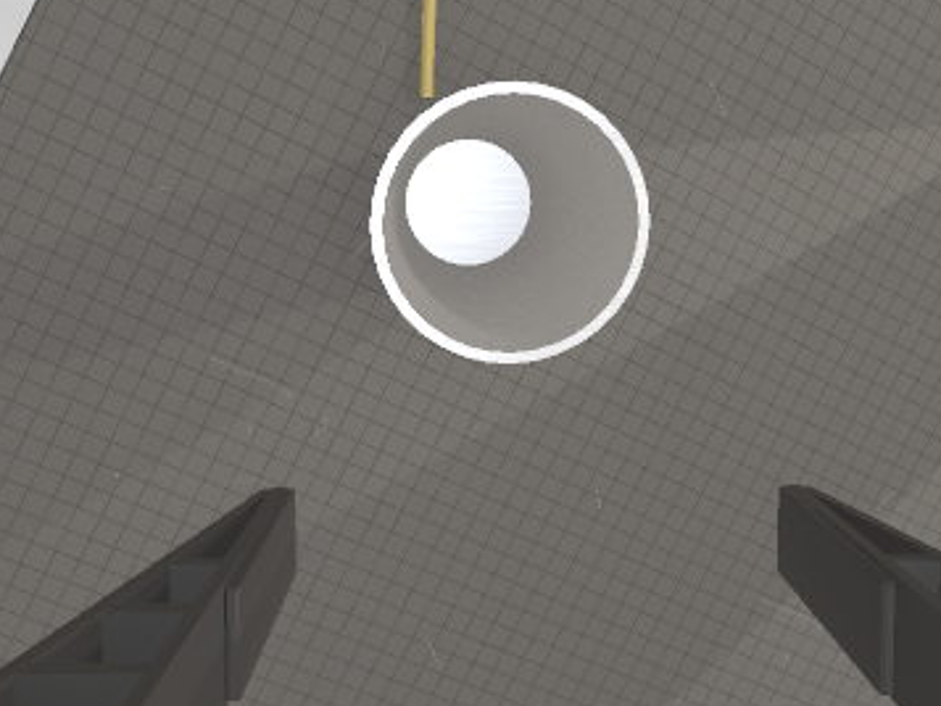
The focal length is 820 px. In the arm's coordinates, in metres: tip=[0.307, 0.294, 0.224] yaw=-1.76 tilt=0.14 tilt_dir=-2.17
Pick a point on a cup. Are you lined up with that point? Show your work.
Cup: at (510, 222)
Where the gripper would land: (434, 310)
Gap right in the image ~ 0.029 m
Gap up in the image ~ 0.034 m
Image right, in the arm's axes = (cos(yaw), sin(yaw)) = (cos(-1.76), sin(-1.76)) = (-0.188, -0.982)
Image up, in the arm's axes = (-sin(yaw), cos(yaw)) = (0.982, -0.188)
Move = gap right * image right + gap up * image up = 0.029 * (-0.188, -0.982) + 0.034 * (0.982, -0.188) = (0.028, -0.035) m
Goal = tip + move = (0.307, 0.294) + (0.028, -0.035) = (0.335, 0.259) m
Length of the move = sqrt(0.028**2 + (-0.035)**2) = 0.045 m
Lined up (within 0.02 m)? 0.045 >= 0.02, so no
